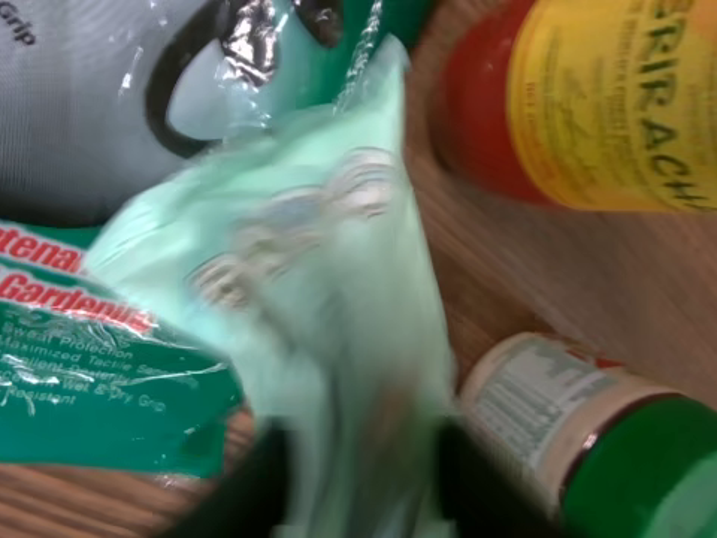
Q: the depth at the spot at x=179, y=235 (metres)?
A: 0.110m
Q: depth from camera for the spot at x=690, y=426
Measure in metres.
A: 0.126m
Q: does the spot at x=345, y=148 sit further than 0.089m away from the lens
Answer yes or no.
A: yes
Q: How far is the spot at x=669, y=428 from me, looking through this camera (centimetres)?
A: 12.6cm
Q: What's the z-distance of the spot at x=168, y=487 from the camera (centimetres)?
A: 16.3cm
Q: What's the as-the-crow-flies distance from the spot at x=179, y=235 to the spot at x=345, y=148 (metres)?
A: 0.044m
